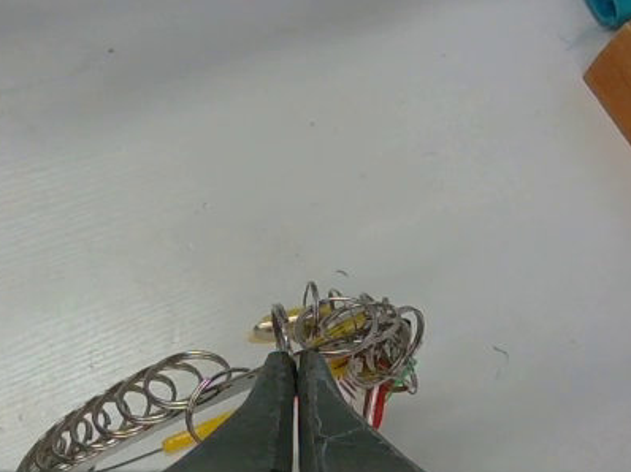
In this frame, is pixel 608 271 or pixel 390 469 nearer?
pixel 390 469

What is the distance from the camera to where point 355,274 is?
0.333 metres

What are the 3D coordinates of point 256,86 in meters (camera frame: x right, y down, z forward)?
(-0.035, -0.088, 0.375)

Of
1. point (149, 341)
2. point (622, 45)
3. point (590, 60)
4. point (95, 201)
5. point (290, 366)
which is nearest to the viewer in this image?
point (290, 366)

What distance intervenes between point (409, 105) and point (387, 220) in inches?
3.12

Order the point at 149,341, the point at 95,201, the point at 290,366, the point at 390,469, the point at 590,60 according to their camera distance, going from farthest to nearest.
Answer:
the point at 590,60, the point at 95,201, the point at 149,341, the point at 290,366, the point at 390,469

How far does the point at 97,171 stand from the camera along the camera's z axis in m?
0.341

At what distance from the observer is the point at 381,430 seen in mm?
301

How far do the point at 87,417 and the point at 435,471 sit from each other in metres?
0.172

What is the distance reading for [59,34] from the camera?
0.375 m

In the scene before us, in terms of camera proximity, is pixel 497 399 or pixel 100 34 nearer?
pixel 497 399

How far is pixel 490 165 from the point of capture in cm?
37.1

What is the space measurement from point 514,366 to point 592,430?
0.165 feet

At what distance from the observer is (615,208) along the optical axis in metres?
0.368

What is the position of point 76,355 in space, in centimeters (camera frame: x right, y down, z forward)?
(-11.8, 5.9, 29.9)

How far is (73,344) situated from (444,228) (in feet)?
0.678

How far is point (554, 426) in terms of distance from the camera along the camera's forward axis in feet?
1.019

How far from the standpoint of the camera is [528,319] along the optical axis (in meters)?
0.333

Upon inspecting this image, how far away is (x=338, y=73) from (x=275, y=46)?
0.042 m

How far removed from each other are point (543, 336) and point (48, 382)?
25.6 centimetres

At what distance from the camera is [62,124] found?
1.151 ft

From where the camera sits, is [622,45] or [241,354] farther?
[622,45]

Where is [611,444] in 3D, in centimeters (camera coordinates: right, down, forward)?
(15.2, 10.7, 31.0)
